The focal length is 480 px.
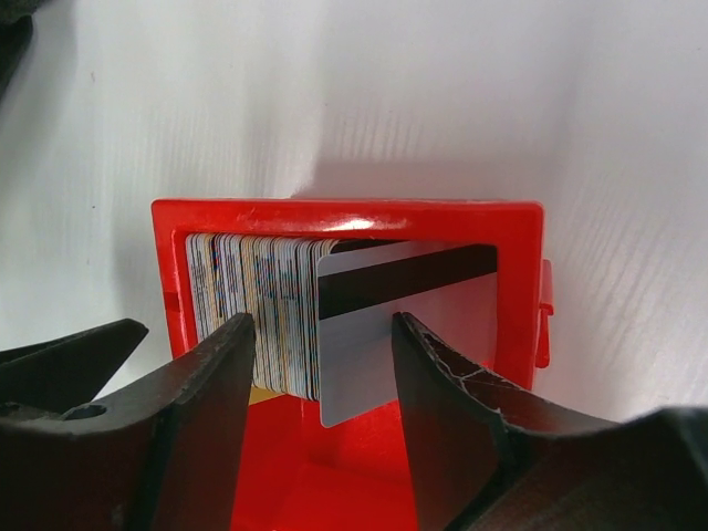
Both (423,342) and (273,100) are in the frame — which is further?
(273,100)

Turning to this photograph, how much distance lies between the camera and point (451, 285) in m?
0.137

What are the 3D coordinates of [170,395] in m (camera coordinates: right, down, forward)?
(-0.032, 0.023, 0.081)

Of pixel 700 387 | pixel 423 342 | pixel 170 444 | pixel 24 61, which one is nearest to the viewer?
pixel 170 444

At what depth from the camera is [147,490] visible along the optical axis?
0.202ft

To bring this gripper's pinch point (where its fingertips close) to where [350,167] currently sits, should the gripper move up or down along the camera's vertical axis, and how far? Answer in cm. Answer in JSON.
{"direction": "up", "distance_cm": 6.0}

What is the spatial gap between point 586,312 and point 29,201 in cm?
31.4

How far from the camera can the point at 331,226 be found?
0.135m

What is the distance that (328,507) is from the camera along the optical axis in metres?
0.221

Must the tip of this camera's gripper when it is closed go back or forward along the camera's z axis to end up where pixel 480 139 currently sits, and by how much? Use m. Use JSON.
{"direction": "forward", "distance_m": 0.039}

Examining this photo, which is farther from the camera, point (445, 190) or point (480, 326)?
point (445, 190)

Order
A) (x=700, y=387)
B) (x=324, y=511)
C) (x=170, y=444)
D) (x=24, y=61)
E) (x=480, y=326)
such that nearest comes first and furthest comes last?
(x=170, y=444) < (x=480, y=326) < (x=700, y=387) < (x=324, y=511) < (x=24, y=61)

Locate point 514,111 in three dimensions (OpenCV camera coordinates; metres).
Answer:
(0.060, -0.057, 0.181)

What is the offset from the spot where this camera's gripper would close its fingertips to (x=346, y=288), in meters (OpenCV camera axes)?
(0.008, -0.011, -0.018)

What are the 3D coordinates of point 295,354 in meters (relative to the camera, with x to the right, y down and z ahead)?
(-0.018, 0.027, 0.145)

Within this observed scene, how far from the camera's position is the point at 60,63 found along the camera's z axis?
0.819ft

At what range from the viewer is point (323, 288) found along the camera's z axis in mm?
129

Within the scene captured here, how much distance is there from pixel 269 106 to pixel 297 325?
117mm

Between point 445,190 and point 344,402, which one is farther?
point 445,190

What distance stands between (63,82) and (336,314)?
0.227 metres

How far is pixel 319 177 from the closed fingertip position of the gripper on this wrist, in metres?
0.087

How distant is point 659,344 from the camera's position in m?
0.185

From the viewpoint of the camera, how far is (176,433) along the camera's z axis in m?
0.073

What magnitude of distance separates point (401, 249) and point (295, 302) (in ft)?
0.113

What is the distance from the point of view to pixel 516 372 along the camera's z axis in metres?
0.134

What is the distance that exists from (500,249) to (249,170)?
0.141 meters

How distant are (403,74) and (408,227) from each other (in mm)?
92
